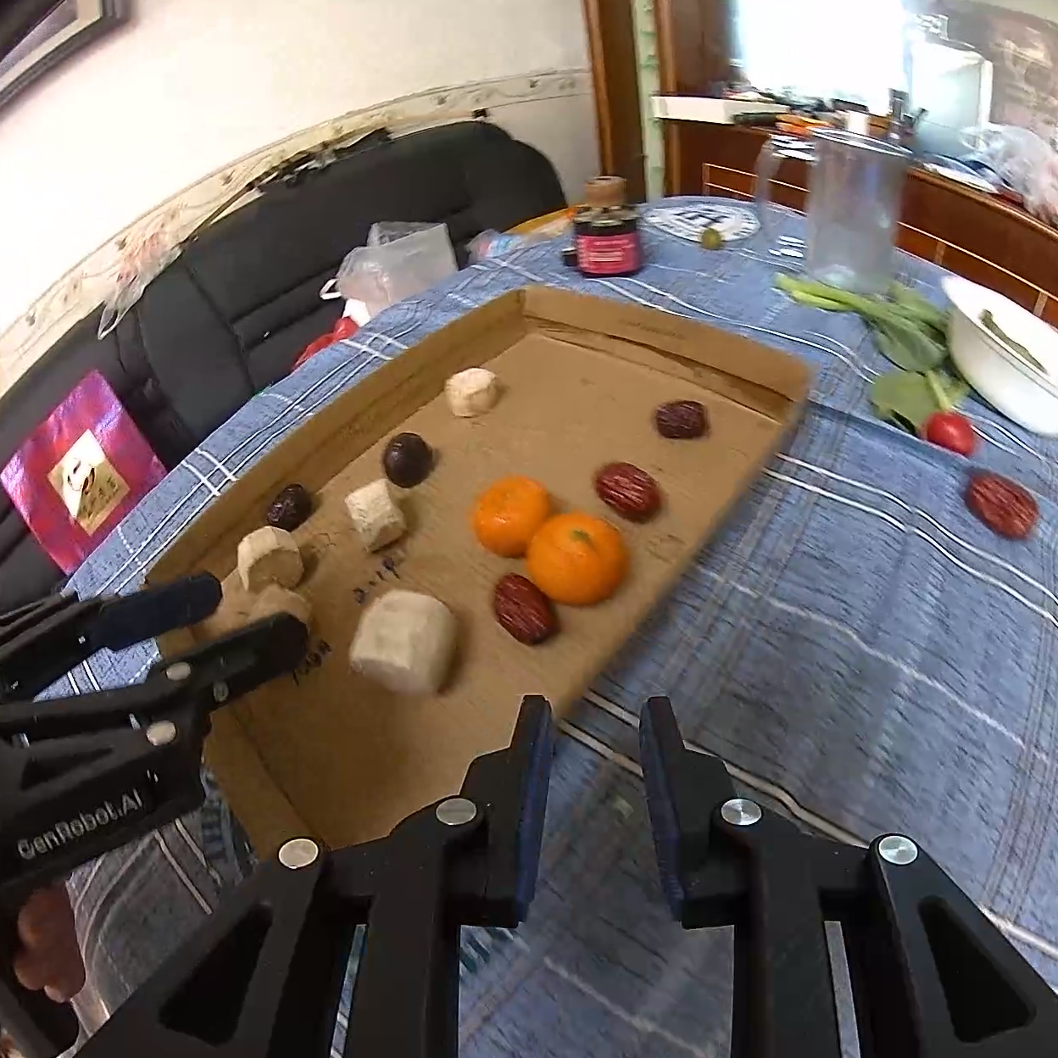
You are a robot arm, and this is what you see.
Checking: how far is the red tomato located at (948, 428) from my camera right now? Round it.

9 inches, roughly.

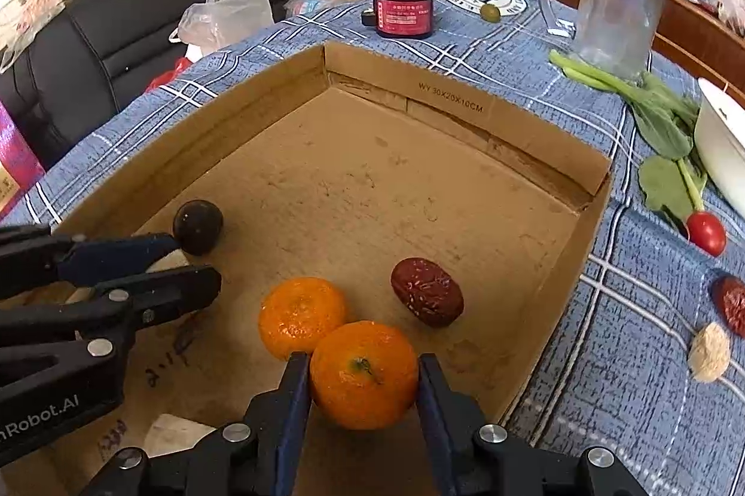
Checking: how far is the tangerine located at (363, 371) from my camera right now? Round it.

4 inches, roughly.

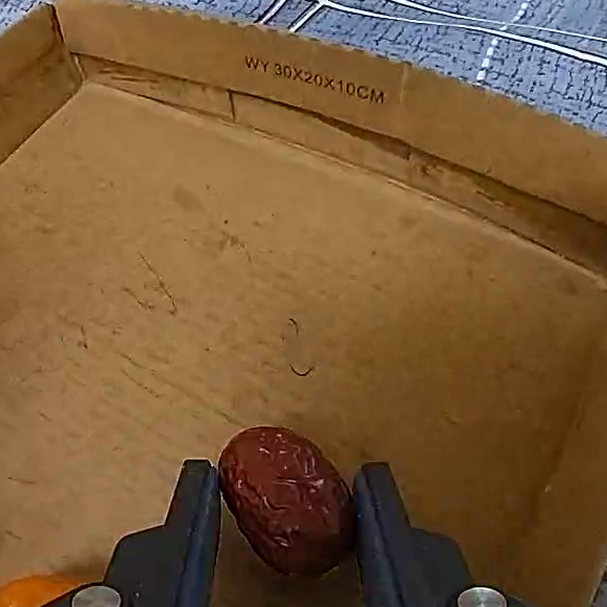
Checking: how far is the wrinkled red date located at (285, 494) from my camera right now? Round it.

4 inches, roughly.

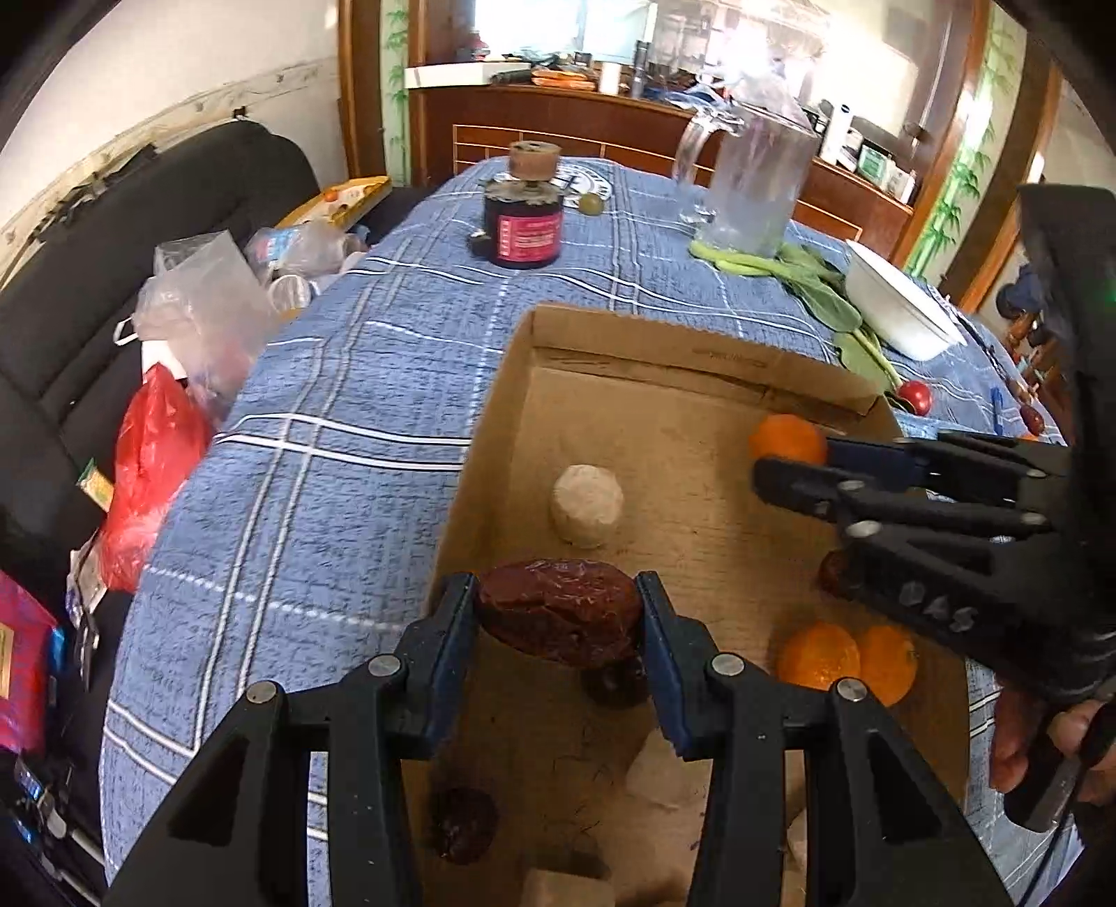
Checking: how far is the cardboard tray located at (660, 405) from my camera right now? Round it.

8 inches, roughly.

